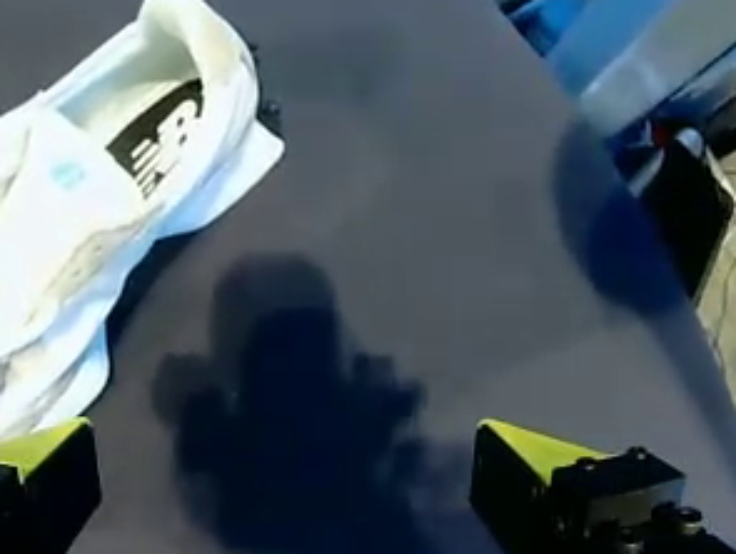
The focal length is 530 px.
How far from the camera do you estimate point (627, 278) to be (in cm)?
33.4

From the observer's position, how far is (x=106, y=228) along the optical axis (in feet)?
0.59

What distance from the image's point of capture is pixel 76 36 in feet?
0.99

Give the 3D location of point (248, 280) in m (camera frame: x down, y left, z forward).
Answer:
(0.003, 0.068, 0.295)

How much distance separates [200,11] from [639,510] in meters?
0.22

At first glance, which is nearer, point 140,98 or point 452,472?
point 140,98

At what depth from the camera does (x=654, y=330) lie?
13.06 inches

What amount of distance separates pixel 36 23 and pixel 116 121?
0.497 ft

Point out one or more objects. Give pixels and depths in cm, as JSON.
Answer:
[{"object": "shoe", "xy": [78, 230], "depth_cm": 18.0}]

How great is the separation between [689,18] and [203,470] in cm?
64.4

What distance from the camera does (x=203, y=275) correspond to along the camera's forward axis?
0.29 metres

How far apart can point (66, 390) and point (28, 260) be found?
0.301ft

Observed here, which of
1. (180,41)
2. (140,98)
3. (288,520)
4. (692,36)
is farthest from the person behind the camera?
(692,36)

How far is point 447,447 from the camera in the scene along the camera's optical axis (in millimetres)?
298

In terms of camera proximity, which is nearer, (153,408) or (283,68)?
(153,408)

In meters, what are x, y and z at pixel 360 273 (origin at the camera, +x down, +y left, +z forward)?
(-0.002, 0.004, 0.306)

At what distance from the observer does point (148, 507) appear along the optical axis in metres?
0.27

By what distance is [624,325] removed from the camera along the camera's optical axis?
328mm
